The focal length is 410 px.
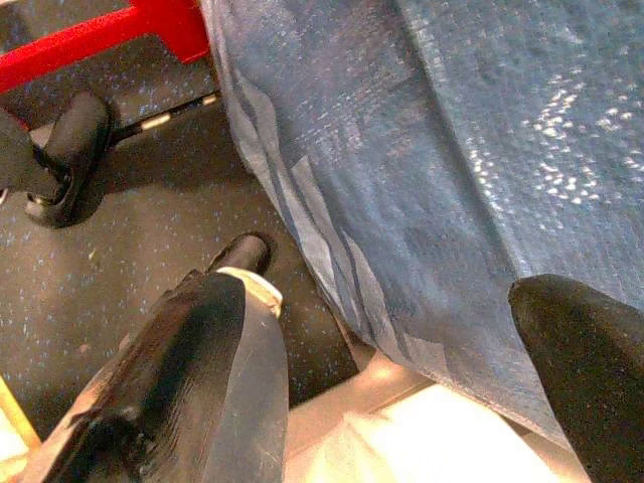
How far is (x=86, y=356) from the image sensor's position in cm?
61.2

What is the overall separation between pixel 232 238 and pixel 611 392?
57.3 cm

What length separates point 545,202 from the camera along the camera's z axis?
0.384 feet

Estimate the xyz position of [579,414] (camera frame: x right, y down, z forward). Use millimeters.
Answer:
(50, 34, 78)

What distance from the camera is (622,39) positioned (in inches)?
3.42

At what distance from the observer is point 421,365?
0.849 feet

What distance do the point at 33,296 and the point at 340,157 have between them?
0.600 m

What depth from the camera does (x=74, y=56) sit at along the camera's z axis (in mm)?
471

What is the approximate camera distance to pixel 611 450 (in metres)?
0.069

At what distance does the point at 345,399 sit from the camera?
0.620 metres

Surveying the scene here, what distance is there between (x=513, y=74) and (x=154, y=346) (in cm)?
10.7

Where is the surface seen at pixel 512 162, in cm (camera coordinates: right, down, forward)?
(5.5, -2.2, 11.8)

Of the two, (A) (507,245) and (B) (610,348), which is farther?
(A) (507,245)

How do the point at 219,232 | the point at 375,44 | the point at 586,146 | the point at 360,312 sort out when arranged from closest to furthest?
the point at 586,146 → the point at 375,44 → the point at 360,312 → the point at 219,232

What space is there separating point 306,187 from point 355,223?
57 millimetres

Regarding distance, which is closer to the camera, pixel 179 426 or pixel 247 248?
pixel 179 426

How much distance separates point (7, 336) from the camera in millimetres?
602

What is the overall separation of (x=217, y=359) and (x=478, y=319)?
0.128 m

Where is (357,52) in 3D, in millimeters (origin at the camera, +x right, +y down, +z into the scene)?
(14, -74, 163)

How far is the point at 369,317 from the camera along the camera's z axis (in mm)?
289

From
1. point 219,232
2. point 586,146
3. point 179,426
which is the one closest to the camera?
point 179,426

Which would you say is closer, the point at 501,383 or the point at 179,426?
the point at 179,426
